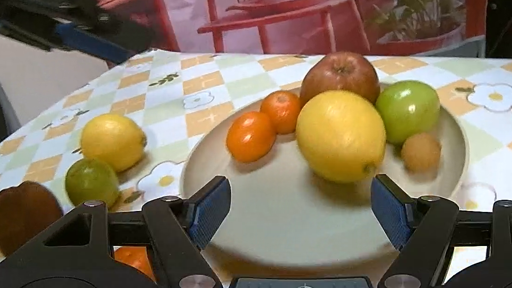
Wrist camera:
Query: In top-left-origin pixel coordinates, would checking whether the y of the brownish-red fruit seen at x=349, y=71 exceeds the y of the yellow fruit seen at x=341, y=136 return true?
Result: No
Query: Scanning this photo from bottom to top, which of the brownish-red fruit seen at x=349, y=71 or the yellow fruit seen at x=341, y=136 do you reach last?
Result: The brownish-red fruit
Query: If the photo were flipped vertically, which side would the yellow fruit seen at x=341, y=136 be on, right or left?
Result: Right
